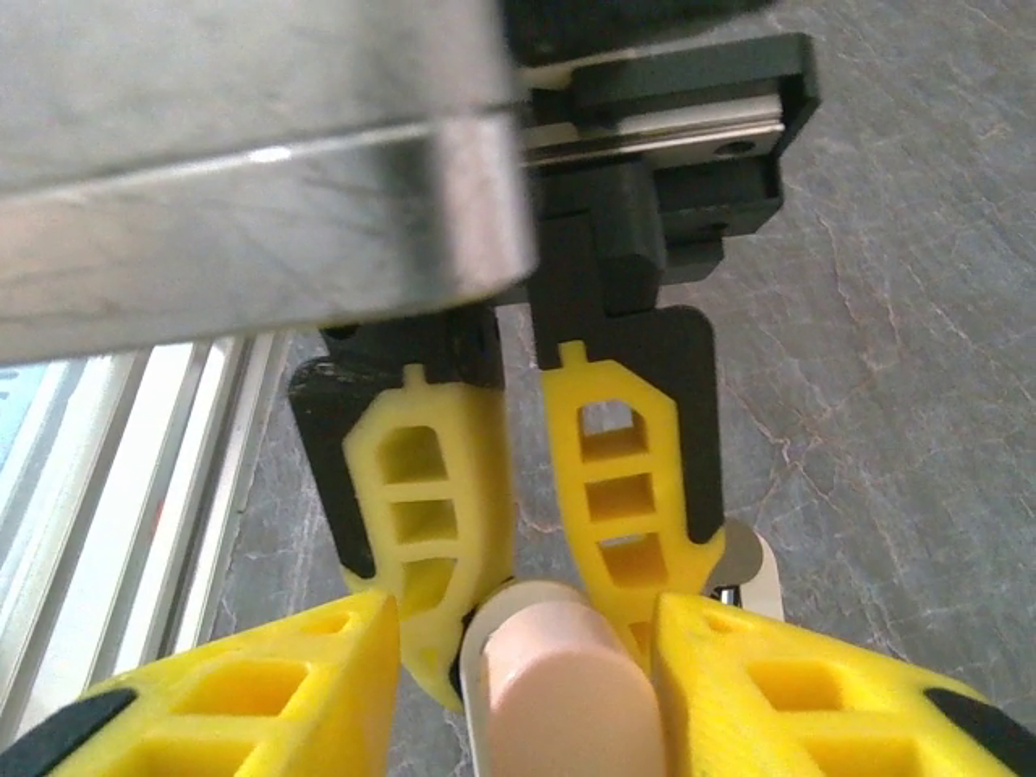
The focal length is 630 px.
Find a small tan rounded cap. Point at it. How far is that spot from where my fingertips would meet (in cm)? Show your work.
Where the fingertips would meet: at (527, 621), depth ≈ 9.3 cm
Small tan rounded cap: at (573, 708), depth ≈ 7.5 cm
Ahead = object depth - fingertip depth = 7.5 - 9.3 = -1.8 cm
Right of the fingertips ≈ 0.6 cm
Down from the fingertips ≈ 0.4 cm
Straight-line distance = √(ahead² + right² + down²) = √((-1.8)² + 0.6² + 0.4²) = 1.9 cm
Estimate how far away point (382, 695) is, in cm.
8.2
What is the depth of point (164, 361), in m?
0.315
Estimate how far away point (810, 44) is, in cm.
8.7
